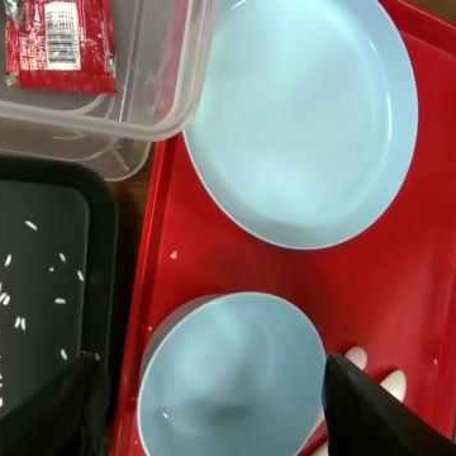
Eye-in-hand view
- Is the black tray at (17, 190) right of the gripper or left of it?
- left
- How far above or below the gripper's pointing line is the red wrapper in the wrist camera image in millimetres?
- up: 66 mm
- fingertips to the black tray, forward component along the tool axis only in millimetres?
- 139 mm
